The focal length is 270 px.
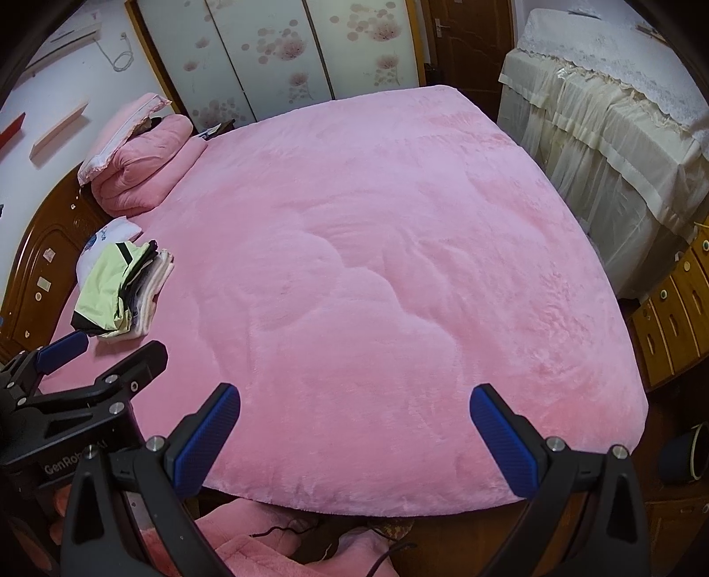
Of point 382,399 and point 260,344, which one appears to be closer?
point 382,399

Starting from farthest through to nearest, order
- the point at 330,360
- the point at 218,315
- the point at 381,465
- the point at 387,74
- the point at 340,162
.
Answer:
the point at 387,74
the point at 340,162
the point at 218,315
the point at 330,360
the point at 381,465

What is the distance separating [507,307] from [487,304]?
0.129ft

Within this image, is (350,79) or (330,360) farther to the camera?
(350,79)

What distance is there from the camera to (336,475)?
13.40 inches

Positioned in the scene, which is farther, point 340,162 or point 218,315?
point 340,162

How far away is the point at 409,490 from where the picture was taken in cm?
31.2

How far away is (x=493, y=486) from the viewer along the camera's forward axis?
0.278 meters

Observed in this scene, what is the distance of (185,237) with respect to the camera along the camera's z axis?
2.651ft

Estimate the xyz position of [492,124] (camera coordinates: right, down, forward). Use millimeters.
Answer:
(539, -655, 829)

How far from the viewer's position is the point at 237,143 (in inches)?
50.08

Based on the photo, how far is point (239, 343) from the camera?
1.654 feet

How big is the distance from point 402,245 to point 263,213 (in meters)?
0.433

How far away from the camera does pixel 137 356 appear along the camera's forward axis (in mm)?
108

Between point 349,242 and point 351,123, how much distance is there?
2.523 ft

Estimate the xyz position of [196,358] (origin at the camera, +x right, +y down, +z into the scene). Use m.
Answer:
(-0.346, 0.149, 0.510)

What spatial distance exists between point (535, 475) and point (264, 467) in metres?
0.441

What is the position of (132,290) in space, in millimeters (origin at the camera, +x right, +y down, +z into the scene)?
(-611, -5, 565)

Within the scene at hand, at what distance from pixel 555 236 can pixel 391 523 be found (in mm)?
899

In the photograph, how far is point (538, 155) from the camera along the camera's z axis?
3.798ft

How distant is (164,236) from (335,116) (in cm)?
93.9

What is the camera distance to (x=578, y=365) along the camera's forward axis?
1.065 ft

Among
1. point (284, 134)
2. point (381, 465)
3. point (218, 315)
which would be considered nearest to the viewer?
point (381, 465)
